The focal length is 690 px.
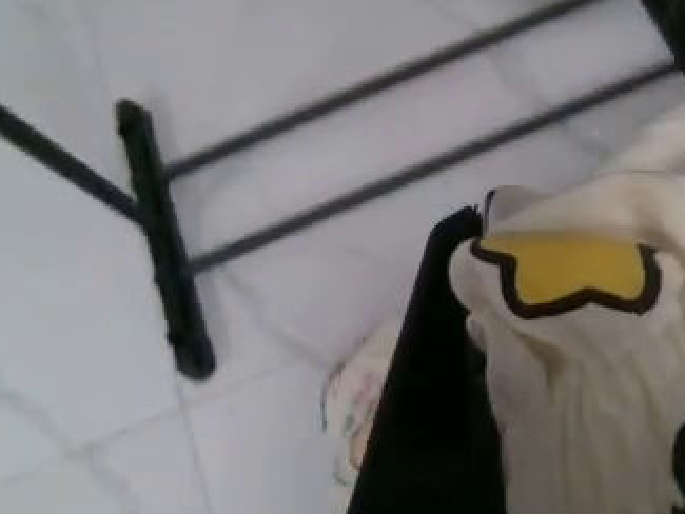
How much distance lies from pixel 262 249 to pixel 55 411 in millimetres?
324

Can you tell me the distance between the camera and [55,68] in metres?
1.071

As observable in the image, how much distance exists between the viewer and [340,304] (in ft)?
2.790

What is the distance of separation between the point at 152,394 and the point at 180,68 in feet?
1.520

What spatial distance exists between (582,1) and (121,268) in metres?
0.709

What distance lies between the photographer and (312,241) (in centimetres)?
88.4

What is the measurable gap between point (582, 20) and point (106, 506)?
856 mm

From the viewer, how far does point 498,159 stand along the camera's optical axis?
854 mm

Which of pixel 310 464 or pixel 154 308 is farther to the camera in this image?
pixel 154 308

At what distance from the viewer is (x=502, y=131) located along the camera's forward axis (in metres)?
0.859

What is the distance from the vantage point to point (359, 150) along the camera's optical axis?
90.7cm

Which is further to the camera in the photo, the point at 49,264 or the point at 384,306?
the point at 49,264

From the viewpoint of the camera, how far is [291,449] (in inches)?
31.95

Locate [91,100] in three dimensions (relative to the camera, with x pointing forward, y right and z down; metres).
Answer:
(1.038, -0.357, -0.227)

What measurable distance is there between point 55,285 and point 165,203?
18.2cm

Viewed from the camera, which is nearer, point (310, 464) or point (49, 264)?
point (310, 464)

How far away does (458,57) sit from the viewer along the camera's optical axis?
2.984ft

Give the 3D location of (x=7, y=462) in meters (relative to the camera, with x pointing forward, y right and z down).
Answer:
(0.898, -0.406, 0.253)

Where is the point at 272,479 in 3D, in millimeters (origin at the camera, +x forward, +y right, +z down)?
(807, -76, 256)

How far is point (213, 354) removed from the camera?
0.868 meters

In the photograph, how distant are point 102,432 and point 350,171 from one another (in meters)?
0.445
